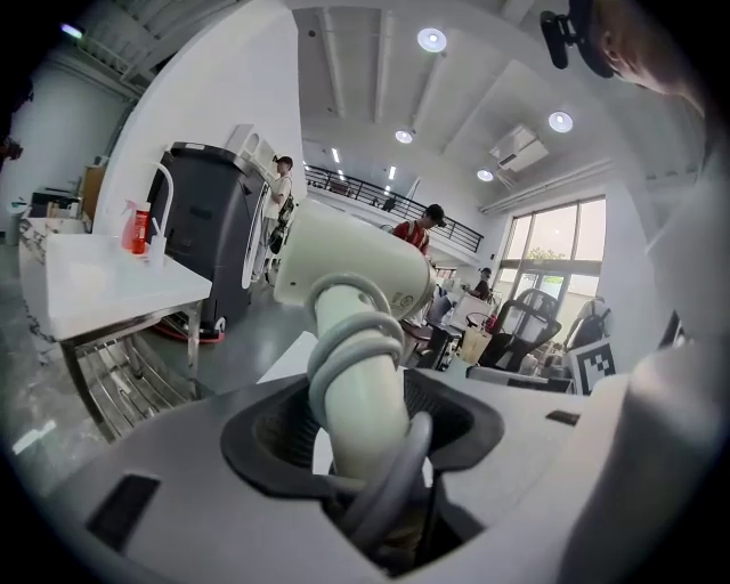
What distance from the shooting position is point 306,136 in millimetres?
5223

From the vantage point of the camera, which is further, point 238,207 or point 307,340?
point 238,207

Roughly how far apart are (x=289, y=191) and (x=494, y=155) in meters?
5.400

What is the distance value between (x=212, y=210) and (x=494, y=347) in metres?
1.963

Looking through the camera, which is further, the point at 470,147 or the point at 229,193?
the point at 470,147

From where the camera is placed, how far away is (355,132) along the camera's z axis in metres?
4.906

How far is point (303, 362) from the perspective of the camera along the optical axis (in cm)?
35.2

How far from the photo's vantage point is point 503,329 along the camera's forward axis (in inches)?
40.16

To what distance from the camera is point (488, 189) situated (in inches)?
213.71

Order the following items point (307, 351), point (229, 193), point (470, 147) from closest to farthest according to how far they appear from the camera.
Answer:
point (307, 351) < point (229, 193) < point (470, 147)

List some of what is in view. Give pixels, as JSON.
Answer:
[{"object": "grey cord", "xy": [382, 485]}]

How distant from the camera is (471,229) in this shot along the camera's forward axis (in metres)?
5.888

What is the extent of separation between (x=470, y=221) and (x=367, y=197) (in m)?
4.179

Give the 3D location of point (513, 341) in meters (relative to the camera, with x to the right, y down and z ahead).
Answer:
(1.114, 0.395, 1.004)

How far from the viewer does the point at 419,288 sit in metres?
0.120

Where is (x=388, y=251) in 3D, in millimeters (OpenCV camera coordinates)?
(15, -23, 104)

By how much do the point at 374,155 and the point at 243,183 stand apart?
7039mm

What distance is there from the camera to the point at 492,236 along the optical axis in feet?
17.568
